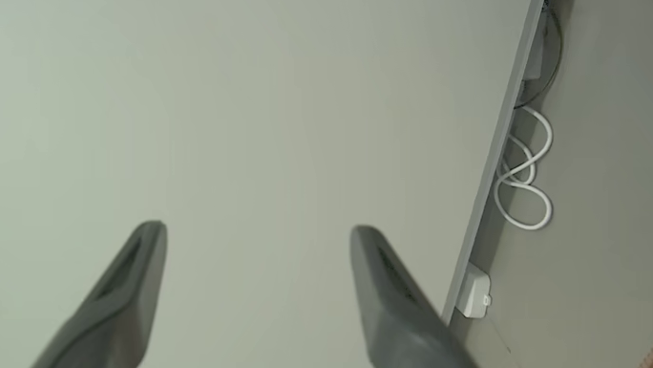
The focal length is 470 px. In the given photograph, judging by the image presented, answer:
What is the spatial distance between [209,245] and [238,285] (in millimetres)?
102

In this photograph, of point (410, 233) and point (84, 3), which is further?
point (410, 233)

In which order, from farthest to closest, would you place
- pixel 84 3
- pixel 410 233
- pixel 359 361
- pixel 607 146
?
1. pixel 359 361
2. pixel 410 233
3. pixel 607 146
4. pixel 84 3

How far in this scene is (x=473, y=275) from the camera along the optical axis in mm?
951

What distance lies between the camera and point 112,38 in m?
0.64

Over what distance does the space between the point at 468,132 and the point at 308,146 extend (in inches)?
10.18

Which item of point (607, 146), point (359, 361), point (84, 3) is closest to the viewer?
point (84, 3)

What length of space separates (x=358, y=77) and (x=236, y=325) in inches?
20.27

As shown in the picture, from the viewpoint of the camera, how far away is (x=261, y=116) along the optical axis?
0.72m

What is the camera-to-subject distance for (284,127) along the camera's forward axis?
2.410ft

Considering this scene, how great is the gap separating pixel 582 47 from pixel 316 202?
1.481ft

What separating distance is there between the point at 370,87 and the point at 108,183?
1.449 feet

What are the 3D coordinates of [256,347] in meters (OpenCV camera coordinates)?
(-0.142, 0.331, 0.918)

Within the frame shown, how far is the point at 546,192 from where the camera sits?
2.607 ft

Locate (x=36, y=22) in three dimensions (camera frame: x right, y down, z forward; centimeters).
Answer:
(-39.9, -22.5, 60.7)

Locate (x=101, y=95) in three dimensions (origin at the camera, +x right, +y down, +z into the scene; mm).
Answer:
(-333, -133, 662)

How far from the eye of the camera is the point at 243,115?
28.08 inches

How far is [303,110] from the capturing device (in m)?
0.73

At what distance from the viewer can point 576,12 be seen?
2.457 feet

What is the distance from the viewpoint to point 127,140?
0.70 meters

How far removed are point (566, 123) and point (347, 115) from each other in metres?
0.33

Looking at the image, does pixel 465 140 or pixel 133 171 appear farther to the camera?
pixel 465 140
